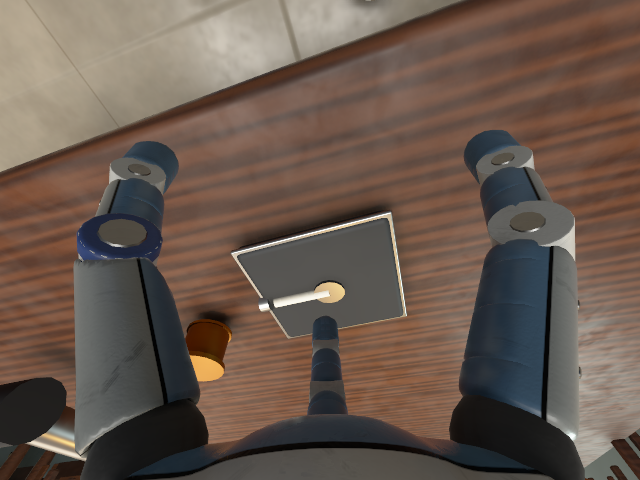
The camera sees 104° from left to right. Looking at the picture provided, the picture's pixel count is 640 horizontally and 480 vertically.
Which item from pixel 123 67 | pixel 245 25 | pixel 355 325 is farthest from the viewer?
pixel 123 67

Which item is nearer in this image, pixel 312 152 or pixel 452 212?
pixel 312 152

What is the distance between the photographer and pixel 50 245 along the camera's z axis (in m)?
0.302

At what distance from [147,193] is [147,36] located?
106.9 centimetres

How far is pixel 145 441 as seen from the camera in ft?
0.136

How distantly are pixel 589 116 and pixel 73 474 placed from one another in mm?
3472

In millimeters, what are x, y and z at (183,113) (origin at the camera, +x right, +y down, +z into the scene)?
(-120, -112, 222)

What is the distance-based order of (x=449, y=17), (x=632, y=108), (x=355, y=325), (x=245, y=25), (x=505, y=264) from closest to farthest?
(x=505, y=264), (x=449, y=17), (x=632, y=108), (x=355, y=325), (x=245, y=25)

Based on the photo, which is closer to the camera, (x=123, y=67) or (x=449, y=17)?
(x=449, y=17)

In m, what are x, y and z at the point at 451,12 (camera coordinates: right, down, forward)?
(0.097, -0.169, 0.186)

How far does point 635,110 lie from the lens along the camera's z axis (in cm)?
22.5

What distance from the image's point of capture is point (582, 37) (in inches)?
7.59

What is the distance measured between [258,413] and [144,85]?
1.101m

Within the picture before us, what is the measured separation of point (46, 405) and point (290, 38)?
1043 mm

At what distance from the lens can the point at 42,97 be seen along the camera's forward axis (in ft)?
2.919

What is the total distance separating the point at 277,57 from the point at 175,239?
80.7 cm

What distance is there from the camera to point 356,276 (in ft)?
1.022

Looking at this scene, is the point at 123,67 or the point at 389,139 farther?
the point at 123,67

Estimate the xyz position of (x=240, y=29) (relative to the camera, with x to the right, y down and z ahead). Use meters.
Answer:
(-0.250, -0.661, 0.789)

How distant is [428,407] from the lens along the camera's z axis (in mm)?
629

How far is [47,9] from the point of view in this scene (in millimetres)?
753

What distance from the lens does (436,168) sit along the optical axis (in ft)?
0.832

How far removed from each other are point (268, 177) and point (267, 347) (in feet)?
1.055
